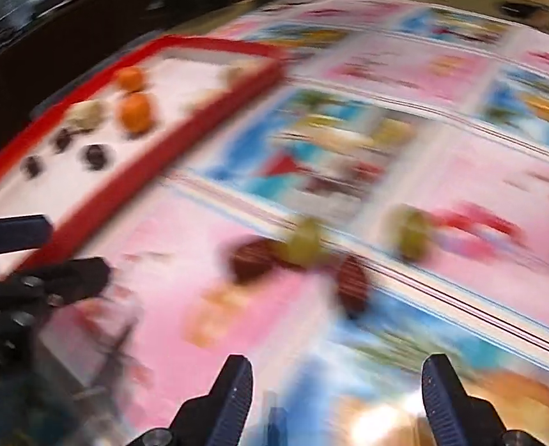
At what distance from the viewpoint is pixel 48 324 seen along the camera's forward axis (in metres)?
0.210

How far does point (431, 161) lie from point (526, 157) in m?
0.069

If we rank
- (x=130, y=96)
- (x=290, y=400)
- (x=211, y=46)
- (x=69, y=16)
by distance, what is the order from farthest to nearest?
1. (x=69, y=16)
2. (x=211, y=46)
3. (x=130, y=96)
4. (x=290, y=400)

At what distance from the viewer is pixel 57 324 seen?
209 mm

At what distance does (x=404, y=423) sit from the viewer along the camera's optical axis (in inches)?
5.30

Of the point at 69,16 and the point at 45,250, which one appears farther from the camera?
the point at 69,16

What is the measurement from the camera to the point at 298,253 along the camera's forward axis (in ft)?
0.617

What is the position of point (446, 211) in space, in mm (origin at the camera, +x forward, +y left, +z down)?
(203, -94, -8)

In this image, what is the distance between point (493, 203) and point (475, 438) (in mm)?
168

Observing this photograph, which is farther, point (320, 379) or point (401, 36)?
point (401, 36)

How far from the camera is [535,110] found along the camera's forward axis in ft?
0.841

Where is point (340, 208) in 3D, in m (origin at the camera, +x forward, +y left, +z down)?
(0.220, -0.037, -0.008)

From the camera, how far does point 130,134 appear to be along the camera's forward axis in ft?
1.080

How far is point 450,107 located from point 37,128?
0.396m

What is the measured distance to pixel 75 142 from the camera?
0.352 meters

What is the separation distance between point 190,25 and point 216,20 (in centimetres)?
4.8

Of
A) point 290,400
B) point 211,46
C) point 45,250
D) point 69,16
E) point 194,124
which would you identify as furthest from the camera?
point 69,16

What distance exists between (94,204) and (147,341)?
0.336ft

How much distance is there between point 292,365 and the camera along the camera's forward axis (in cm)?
16.4

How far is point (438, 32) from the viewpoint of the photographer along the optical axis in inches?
15.01

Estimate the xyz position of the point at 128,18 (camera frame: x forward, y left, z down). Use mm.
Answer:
(1252, 563, -760)

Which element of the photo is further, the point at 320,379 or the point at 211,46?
the point at 211,46
